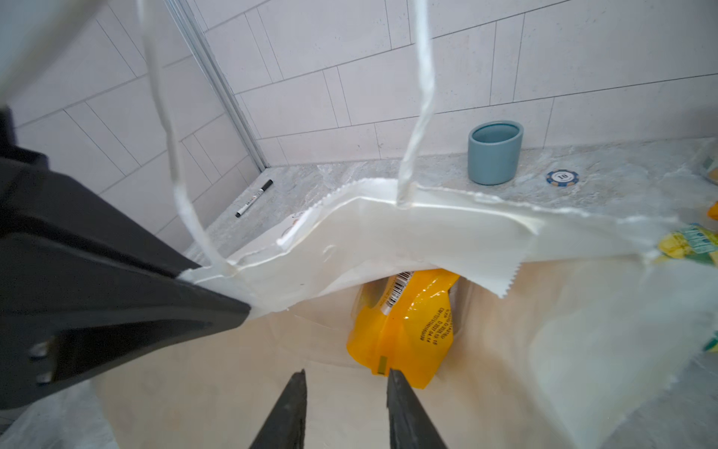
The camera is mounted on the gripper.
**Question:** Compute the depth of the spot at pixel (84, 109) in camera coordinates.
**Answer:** Roughly 48.4 cm

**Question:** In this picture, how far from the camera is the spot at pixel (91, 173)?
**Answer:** Roughly 49.8 cm

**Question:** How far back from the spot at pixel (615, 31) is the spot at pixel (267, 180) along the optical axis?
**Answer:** Roughly 36.4 cm

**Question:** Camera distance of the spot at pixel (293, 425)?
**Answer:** Roughly 6.8 cm

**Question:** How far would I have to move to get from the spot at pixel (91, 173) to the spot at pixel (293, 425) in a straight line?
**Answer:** Roughly 67.4 cm

